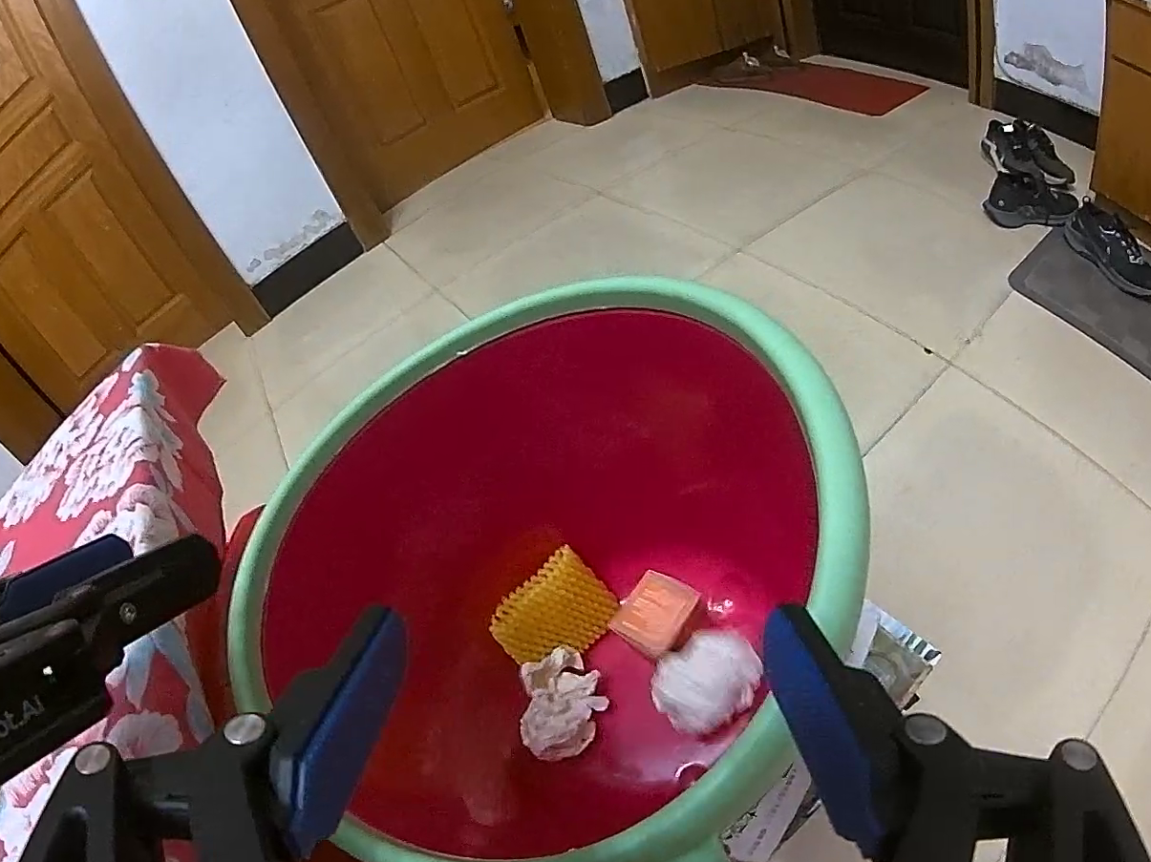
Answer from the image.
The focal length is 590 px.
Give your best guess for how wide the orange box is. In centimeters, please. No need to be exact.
4 cm.
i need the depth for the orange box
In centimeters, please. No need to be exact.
37 cm.
